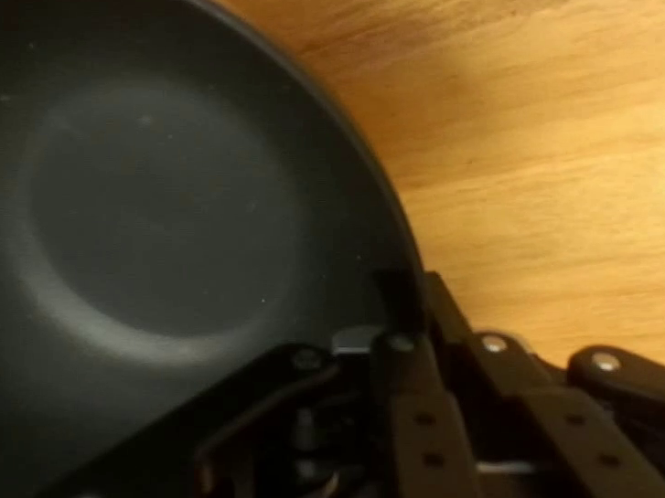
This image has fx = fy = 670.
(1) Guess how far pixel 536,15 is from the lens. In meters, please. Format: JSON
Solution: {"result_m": 0.204}
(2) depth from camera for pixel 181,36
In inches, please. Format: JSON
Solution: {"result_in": 6.4}
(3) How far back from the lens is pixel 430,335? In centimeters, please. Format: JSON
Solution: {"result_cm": 14.5}
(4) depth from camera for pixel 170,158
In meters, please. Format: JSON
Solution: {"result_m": 0.200}
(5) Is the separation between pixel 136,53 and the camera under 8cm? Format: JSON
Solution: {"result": false}
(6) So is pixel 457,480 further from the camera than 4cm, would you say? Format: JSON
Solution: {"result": true}
